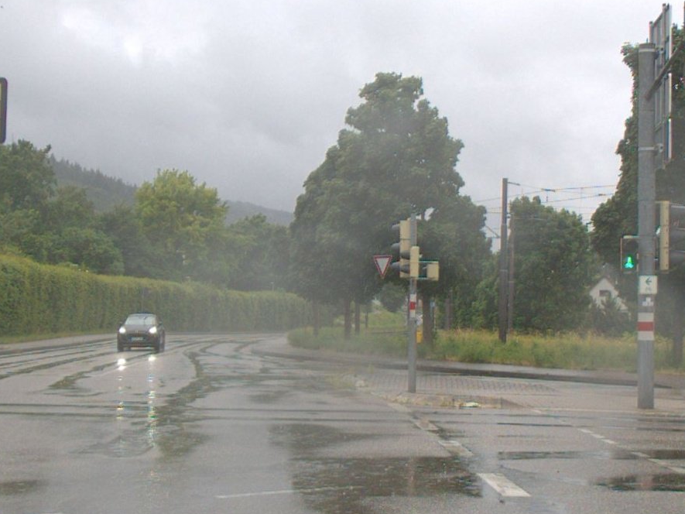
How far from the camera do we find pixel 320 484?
430 inches

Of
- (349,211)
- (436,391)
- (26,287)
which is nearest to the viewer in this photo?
(436,391)

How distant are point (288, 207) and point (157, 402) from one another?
33.9m

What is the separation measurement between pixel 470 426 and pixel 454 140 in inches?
1115

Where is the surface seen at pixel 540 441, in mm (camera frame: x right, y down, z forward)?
(2392, 2135, 15191)

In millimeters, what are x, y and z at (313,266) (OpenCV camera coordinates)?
(-1238, 396, 53562)

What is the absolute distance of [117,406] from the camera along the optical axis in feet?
62.8

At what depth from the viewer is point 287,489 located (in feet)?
35.1

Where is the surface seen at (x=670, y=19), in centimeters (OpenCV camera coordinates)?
(566, -390, 2201)

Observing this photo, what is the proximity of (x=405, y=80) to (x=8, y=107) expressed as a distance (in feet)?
67.5

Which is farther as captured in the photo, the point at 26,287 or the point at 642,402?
the point at 26,287

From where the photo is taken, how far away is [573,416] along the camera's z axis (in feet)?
62.8

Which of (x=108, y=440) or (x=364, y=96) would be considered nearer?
(x=108, y=440)

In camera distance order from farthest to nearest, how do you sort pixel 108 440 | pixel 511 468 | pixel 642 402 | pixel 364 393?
pixel 364 393 > pixel 642 402 > pixel 108 440 > pixel 511 468

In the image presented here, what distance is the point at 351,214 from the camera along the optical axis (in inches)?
1702

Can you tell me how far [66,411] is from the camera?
18.7m

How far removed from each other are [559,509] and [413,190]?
1304 inches

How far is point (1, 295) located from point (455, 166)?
25.9 metres

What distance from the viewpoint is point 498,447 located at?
47.3 feet

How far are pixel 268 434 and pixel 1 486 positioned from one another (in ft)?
16.1

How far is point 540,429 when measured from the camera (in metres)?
16.6

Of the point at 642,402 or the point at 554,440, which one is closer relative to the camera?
the point at 554,440

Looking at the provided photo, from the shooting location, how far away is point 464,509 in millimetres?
9628
